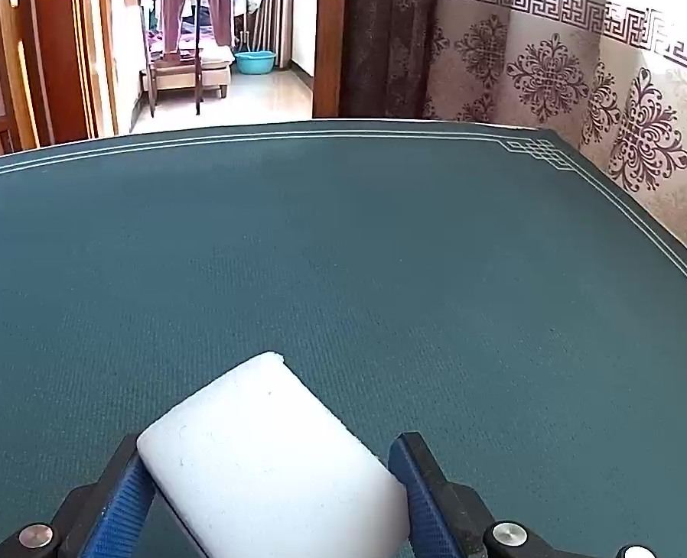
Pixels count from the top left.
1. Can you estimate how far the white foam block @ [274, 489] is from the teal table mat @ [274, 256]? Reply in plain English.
The distance of the teal table mat @ [274, 256] from the white foam block @ [274, 489] is about 19.1 centimetres.
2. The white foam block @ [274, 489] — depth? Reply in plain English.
The depth of the white foam block @ [274, 489] is 9.4 centimetres.
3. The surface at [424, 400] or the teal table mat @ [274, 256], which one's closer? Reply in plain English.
Between the teal table mat @ [274, 256] and the surface at [424, 400], the one that comes first in depth is the surface at [424, 400].
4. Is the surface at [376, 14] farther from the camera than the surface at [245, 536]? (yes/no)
yes
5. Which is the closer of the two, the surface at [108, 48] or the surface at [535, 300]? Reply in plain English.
Of the surface at [108, 48] and the surface at [535, 300], the camera is closer to the surface at [535, 300].
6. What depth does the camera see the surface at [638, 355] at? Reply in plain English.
The depth of the surface at [638, 355] is 24.6 centimetres.
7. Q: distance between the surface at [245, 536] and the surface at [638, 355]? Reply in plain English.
Taking depth into account, the surface at [245, 536] and the surface at [638, 355] are 25.8 centimetres apart.
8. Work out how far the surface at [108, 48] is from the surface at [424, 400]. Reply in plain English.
The surface at [108, 48] and the surface at [424, 400] are 251.7 centimetres apart.
